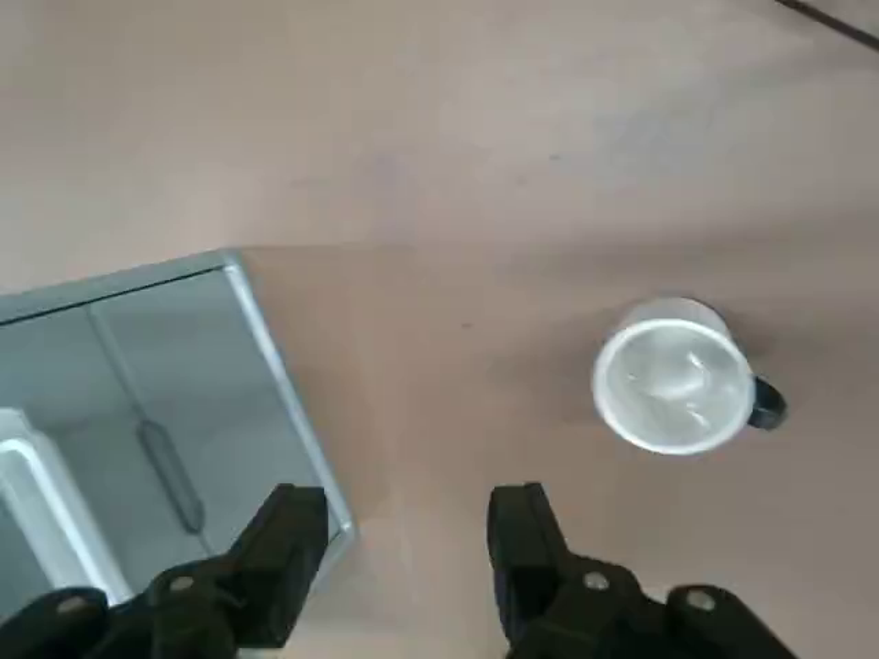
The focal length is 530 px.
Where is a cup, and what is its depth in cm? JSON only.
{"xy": [673, 385], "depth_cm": 42.6}
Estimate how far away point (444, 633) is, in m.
0.608
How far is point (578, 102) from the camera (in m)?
0.393
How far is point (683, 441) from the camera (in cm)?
35.8
